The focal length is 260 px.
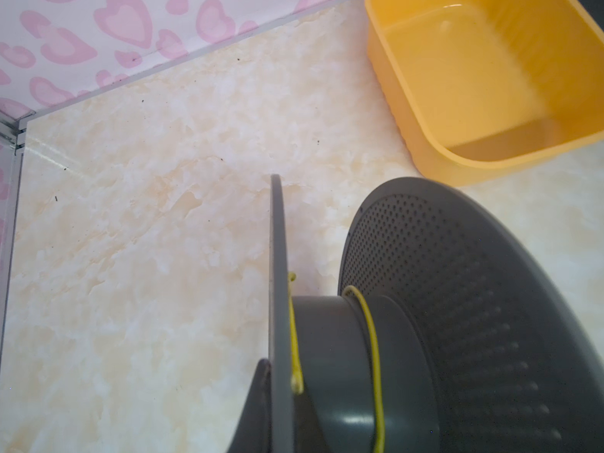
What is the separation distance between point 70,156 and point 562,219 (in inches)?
23.84

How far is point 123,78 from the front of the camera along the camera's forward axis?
0.402m

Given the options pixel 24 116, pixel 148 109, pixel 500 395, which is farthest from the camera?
pixel 24 116

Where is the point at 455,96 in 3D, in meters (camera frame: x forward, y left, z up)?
(0.313, -0.172, 0.138)

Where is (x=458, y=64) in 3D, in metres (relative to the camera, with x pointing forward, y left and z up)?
(0.324, -0.181, 0.178)

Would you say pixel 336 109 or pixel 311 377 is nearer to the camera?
pixel 311 377

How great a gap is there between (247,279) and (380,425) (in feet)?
0.687

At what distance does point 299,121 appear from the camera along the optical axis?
1.082ft

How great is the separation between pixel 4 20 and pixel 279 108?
0.373 m

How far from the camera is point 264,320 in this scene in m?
0.269

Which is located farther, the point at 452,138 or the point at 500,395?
the point at 452,138

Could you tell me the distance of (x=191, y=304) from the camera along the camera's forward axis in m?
0.280

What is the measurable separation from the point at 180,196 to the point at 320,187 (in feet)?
0.579

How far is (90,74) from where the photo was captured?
0.386m

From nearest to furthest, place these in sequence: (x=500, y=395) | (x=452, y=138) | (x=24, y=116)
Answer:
(x=500, y=395) → (x=452, y=138) → (x=24, y=116)

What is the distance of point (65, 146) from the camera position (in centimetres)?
36.0

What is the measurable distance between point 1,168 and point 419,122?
646mm

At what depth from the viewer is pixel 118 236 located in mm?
311

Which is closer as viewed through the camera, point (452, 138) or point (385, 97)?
point (452, 138)

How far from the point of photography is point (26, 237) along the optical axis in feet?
1.062

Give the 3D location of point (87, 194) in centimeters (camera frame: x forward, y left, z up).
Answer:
(33.3, 30.1, 4.1)

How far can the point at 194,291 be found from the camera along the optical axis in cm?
28.4

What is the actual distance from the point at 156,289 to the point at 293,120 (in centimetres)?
25.6
